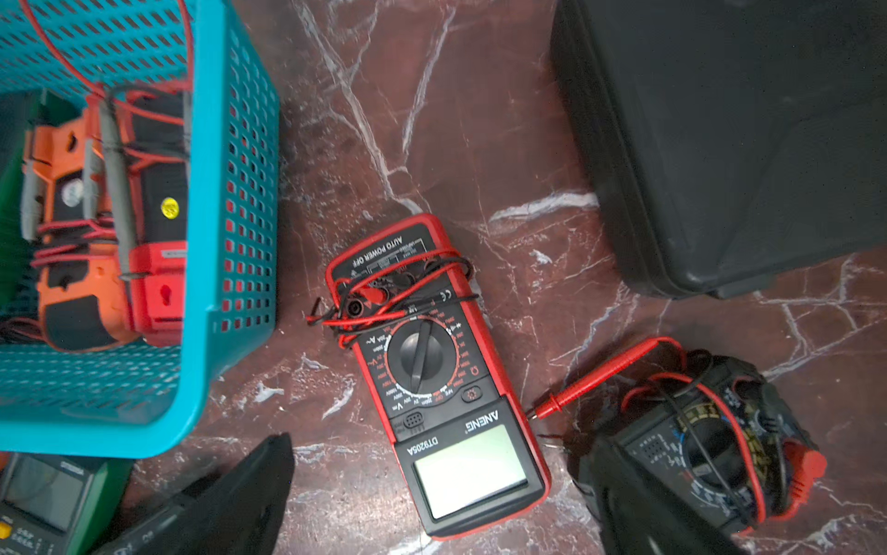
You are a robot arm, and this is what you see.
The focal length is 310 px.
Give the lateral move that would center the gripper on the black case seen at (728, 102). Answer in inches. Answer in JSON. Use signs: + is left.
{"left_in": -5.6}
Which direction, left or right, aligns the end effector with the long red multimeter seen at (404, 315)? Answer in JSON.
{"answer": "left"}
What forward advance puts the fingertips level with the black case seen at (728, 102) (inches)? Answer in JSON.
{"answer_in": 4.4}
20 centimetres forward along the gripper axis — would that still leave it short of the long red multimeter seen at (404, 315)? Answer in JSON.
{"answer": false}
